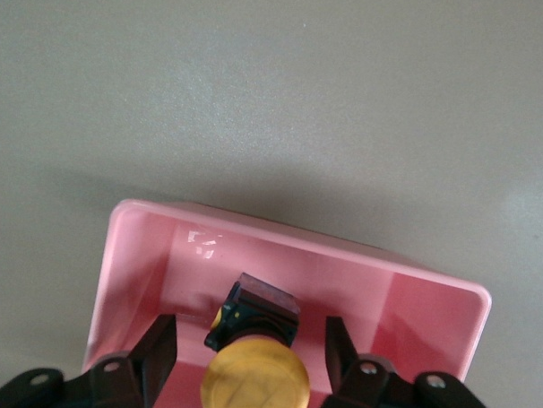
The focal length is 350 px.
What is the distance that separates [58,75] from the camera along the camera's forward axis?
0.594 ft

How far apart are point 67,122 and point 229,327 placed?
0.136 m

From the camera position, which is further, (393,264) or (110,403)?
(393,264)

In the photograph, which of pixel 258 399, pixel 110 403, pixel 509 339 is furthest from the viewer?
pixel 509 339

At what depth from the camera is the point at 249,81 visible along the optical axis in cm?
18.4

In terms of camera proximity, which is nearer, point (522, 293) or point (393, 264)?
point (393, 264)

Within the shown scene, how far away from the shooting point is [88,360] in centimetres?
12.4

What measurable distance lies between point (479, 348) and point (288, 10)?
22.5 centimetres

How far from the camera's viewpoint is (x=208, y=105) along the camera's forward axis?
0.607 feet

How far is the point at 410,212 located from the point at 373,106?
0.206 ft

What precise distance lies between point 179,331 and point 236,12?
6.99 inches

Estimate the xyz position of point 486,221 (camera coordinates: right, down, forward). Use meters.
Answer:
(0.124, 0.010, 0.197)

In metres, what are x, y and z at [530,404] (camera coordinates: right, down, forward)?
(0.162, 0.126, 0.212)

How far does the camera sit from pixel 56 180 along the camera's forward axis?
18.8 centimetres

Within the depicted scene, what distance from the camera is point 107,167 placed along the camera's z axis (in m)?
0.187

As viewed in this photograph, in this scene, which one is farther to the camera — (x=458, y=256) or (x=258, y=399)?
(x=458, y=256)

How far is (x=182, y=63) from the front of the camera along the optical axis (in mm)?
182

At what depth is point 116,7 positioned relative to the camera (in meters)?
0.178

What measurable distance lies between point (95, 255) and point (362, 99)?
0.170 m

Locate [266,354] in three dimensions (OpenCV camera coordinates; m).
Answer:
(-0.002, 0.052, 0.119)

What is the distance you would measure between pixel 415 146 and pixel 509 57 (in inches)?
2.74

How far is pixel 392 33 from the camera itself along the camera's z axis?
0.600 feet

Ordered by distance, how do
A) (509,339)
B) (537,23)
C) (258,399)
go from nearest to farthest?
(258,399) → (537,23) → (509,339)
